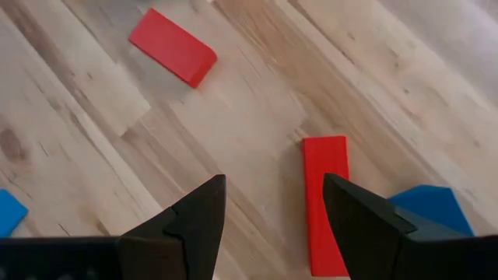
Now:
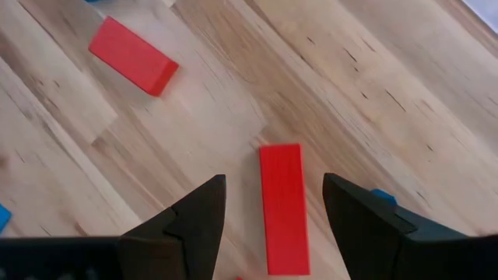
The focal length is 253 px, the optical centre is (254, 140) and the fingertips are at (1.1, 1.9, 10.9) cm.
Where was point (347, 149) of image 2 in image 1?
[390, 144]
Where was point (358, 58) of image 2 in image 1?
[399, 54]
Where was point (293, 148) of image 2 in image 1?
[338, 141]
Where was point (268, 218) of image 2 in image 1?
[310, 216]
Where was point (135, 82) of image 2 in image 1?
[175, 72]
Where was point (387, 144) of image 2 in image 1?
[432, 139]
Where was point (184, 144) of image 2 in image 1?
[220, 136]
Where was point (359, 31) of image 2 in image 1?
[399, 28]
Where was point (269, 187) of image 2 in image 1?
[314, 179]
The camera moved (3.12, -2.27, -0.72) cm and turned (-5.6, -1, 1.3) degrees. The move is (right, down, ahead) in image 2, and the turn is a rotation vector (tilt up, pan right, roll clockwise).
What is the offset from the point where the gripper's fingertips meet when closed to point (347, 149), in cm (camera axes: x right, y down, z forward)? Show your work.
In image 1: (390, 144)
Lens distortion: small
With the camera's turn undone = (390, 144) rotated by (5.6, 1, -1.3) degrees = (396, 116)
Parallax in x = 396 - 347 = 49 px
Pixels from centre = 396 - 254 = 142 px
Depth = (focal length * move right - pixels from centre * move ahead) / parallax = (253 * 3.12 - 142 * (-0.72)) / 49 = (789.36 - (-102.24)) / 49 = 891.6 / 49 = 18.2 cm
Right of the camera = (x - centre x) * depth / focal length = (347 - 254) * 18.2 / 253 = 6.7 cm
Down from the camera = (y - centre y) * depth / focal length = (149 - 140) * 18.2 / 253 = 0.6 cm
Offset = (right, down, depth) - fingertips = (6.7, 0.6, 18.2) - (1.1, 1.9, 10.9) = (5.6, -1.3, 7.3) cm
Between the fingers? no
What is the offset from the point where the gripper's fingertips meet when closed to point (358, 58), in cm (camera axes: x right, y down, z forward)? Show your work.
In image 1: (399, 54)
Lens distortion: small
With the camera's turn undone = (399, 54) rotated by (5.6, 1, -1.3) degrees = (409, 21)
Parallax in x = 409 - 358 = 51 px
Pixels from centre = 409 - 254 = 155 px
Depth = (focal length * move right - pixels from centre * move ahead) / parallax = (253 * 3.12 - 155 * (-0.72)) / 51 = (789.36 - (-111.6)) / 51 = 900.96 / 51 = 17.7 cm
Right of the camera = (x - centre x) * depth / focal length = (358 - 254) * 17.7 / 253 = 7.3 cm
Down from the camera = (y - centre y) * depth / focal length = (58 - 140) * 17.7 / 253 = -5.7 cm
Offset = (right, down, depth) - fingertips = (7.3, -5.7, 17.7) - (1.1, 1.9, 10.9) = (6.2, -7.6, 6.8) cm
Between the fingers? no
